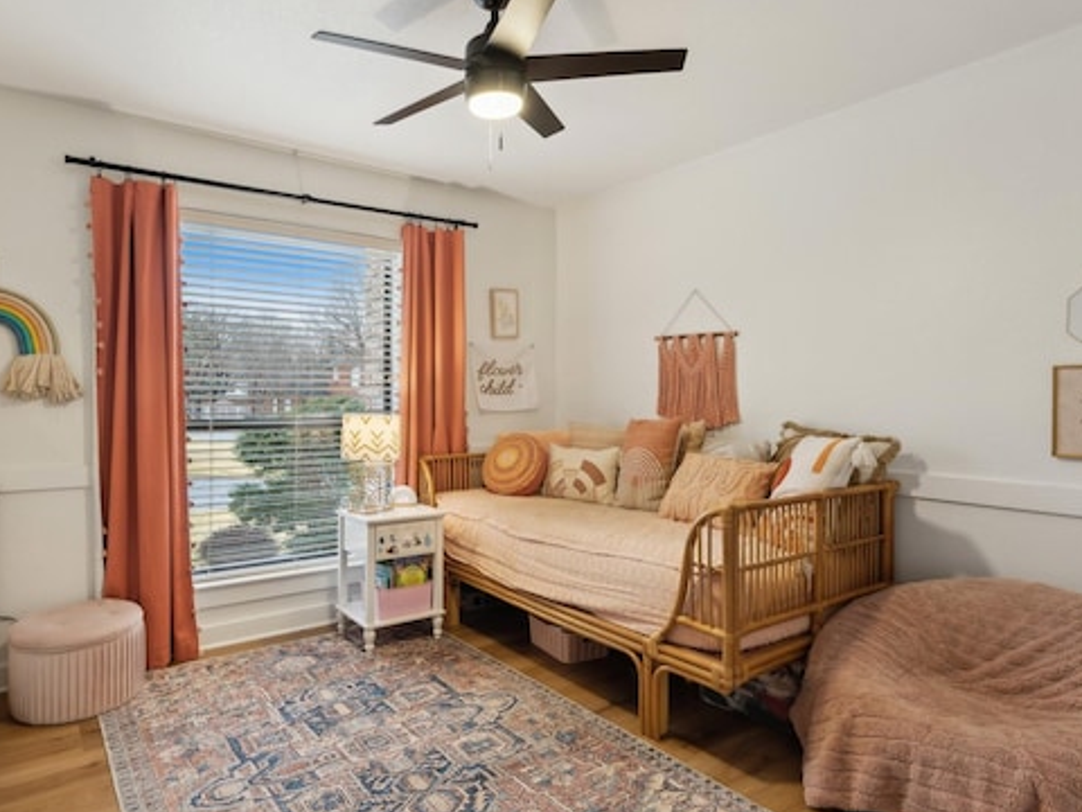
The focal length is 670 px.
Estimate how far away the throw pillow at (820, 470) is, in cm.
258.2
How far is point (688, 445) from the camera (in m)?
3.389
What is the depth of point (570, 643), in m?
3.037
